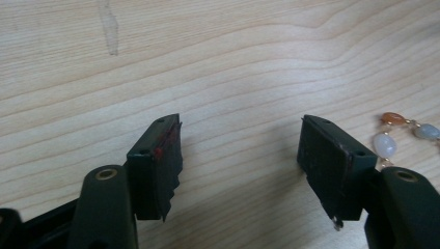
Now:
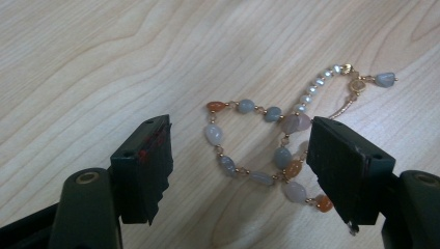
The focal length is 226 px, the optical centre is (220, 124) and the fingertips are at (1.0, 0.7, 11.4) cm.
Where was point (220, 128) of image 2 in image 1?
[394, 142]
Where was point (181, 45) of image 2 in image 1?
[360, 52]
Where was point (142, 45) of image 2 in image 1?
[322, 38]
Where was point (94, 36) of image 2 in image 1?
[278, 16]
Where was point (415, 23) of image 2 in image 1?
out of view
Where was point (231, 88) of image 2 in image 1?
[407, 110]
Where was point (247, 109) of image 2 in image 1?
[427, 135]
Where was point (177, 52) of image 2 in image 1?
[356, 57]
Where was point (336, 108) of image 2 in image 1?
out of view
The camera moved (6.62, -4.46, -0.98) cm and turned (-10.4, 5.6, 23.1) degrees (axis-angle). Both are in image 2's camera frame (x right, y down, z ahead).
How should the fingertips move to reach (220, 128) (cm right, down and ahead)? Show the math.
In image 1: (394, 142)
Lens distortion: small
Without the rotation = (394, 142) rotated by (10.4, -5.6, -23.1) degrees = (351, 39)
Disparity in x = 351 - 220 = 131 px
Pixels from centre = 351 - 220 = 131 px
Depth = (focal length * move right - pixels from centre * move ahead) / disparity = (226 * 6.62 - 131 * (-0.98)) / 131 = (1496.12 - (-128.38)) / 131 = 1624.5 / 131 = 12.4 cm
Right of the camera = (x - centre x) * depth / focal length = (220 - 220) * 12.4 / 226 = 0.0 cm
Down from the camera = (y - centre y) * depth / focal length = (128 - 124) * 12.4 / 226 = 0.2 cm
From the fingertips = (right, down, depth) - fingertips = (0.0, 0.2, 12.4) - (1.0, 0.7, 11.4) = (-1.0, -0.5, 1.0) cm
Between the fingers? maybe
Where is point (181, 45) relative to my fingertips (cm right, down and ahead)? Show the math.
In image 1: (360, 52)
Lens distortion: small
Without the rotation = (360, 52) rotated by (10.4, -5.6, -23.1) degrees = (295, -40)
Disparity in x = 295 - 181 = 114 px
Pixels from centre = 295 - 220 = 75 px
Depth = (focal length * move right - pixels from centre * move ahead) / disparity = (226 * 6.62 - 75 * (-0.98)) / 114 = (1496.12 - (-73.5)) / 114 = 1569.62 / 114 = 13.8 cm
Right of the camera = (x - centre x) * depth / focal length = (181 - 220) * 13.8 / 226 = -2.4 cm
Down from the camera = (y - centre y) * depth / focal length = (45 - 124) * 13.8 / 226 = -4.8 cm
From the fingertips = (right, down, depth) - fingertips = (-2.4, -4.8, 13.8) - (1.0, 0.7, 11.4) = (-3.4, -5.5, 2.4) cm
Between the fingers? no
